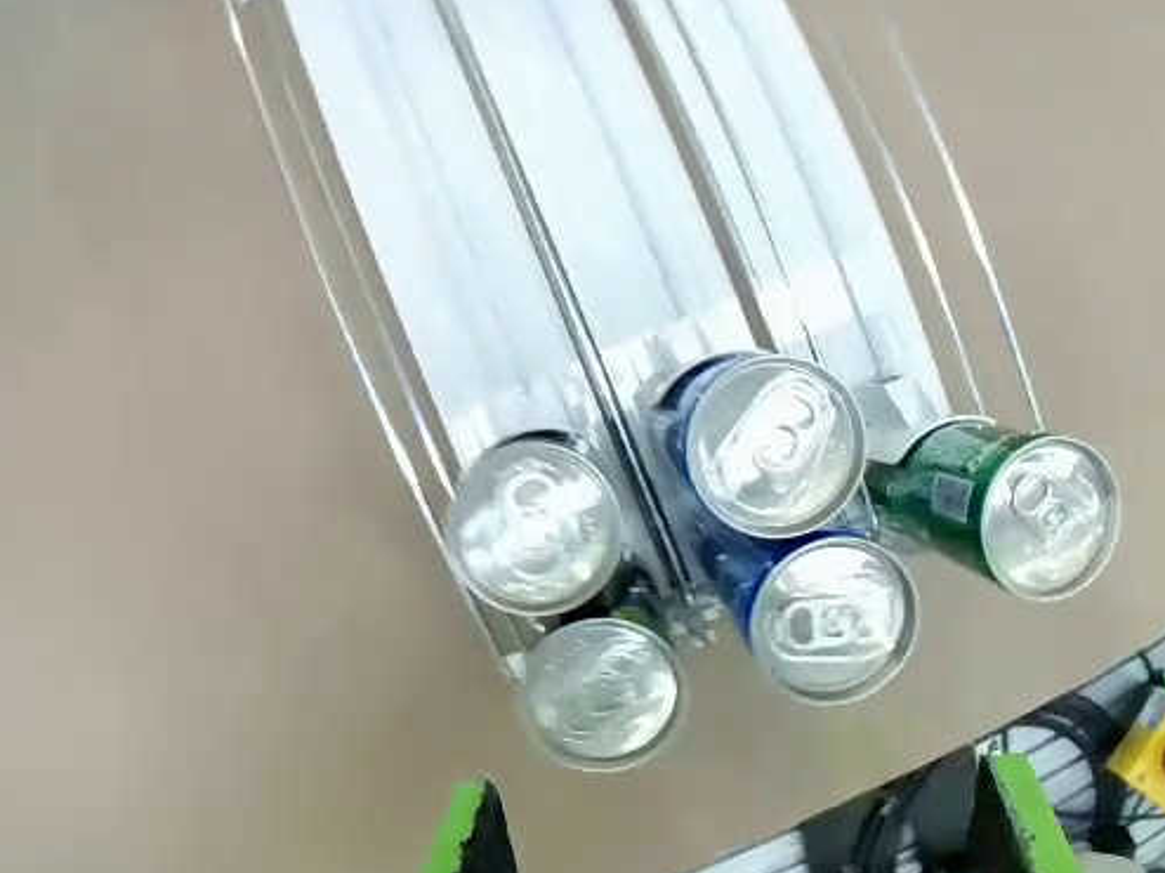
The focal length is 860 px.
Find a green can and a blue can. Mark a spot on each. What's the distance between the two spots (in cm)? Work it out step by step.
Green can: pixel (1019, 506), depth ≈ 24.7 cm
Blue can: pixel (762, 435), depth ≈ 23.6 cm
Difference in the image plane ≈ 8.3 cm
Depth difference = 24.7 - 23.6 = 1.1 cm
Straight-line distance = √(difference in the image plane² + depth difference²) = √(8.3² + 1.1²) = 8.4 cm
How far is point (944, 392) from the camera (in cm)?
37.6
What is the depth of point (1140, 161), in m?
0.371
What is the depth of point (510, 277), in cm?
34.5
